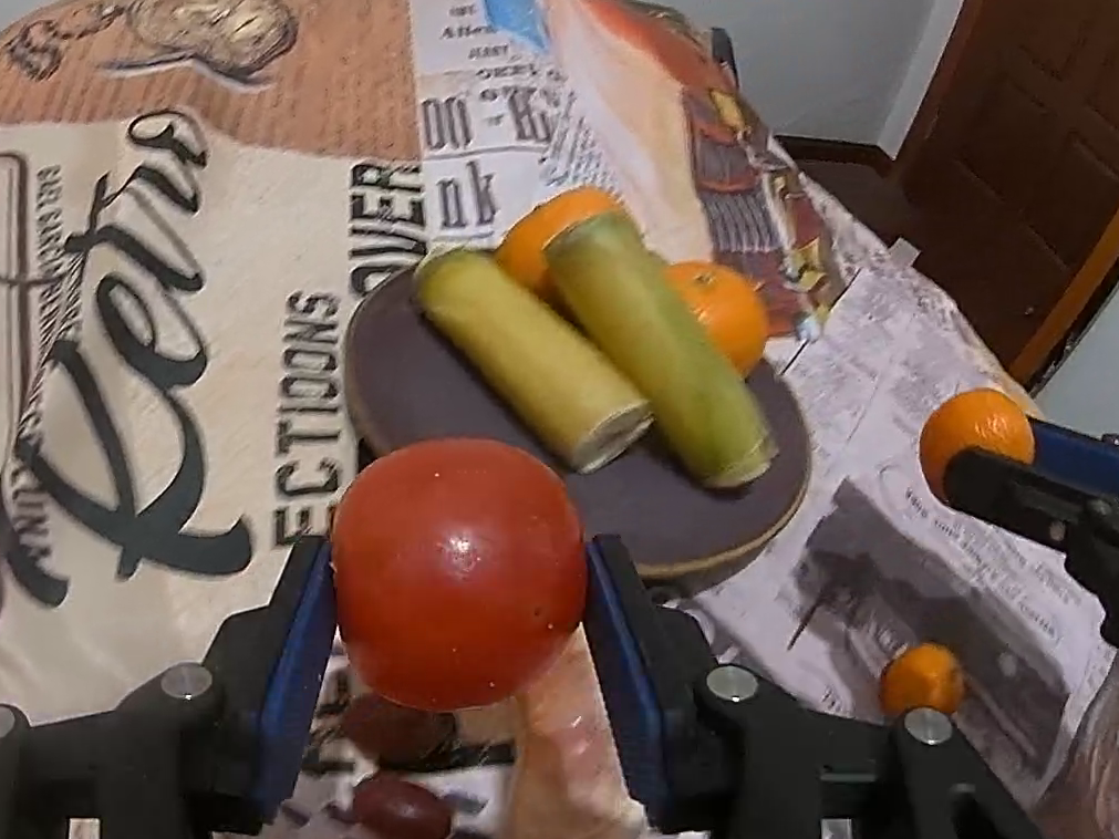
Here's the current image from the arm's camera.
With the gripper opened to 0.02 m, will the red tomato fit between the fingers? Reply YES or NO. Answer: NO
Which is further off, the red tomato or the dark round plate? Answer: the dark round plate
